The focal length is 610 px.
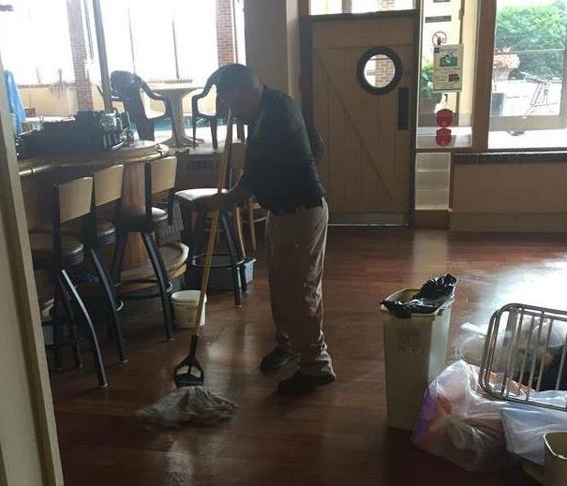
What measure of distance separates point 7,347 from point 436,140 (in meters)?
4.83

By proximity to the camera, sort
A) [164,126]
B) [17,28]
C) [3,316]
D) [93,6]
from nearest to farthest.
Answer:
[3,316] < [93,6] < [164,126] < [17,28]

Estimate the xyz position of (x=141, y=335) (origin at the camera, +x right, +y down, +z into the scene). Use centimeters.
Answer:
(-82, 54, 352)

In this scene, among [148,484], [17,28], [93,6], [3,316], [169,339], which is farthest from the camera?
[17,28]

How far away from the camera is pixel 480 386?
2.32 metres

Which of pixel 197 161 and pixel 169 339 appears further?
pixel 197 161

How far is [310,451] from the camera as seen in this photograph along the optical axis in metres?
2.38

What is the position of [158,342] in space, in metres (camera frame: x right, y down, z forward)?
(-0.70, 0.56, 3.42)

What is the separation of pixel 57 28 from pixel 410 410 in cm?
772

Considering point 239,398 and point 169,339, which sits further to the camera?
point 169,339

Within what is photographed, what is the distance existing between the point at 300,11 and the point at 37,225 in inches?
130

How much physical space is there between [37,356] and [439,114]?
4723mm

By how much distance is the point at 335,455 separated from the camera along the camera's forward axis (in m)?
2.35

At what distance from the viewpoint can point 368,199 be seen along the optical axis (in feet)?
19.2

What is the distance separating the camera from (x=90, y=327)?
2.94 m

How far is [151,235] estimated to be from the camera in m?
3.41

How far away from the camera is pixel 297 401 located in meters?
2.76

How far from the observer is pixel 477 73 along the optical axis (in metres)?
5.22

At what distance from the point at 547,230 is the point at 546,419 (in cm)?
368

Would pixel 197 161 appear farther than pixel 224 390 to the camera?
Yes

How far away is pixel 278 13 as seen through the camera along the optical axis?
5.04m

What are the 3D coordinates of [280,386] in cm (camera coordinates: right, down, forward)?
(-1, 66, 283)

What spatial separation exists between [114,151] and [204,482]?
2010mm
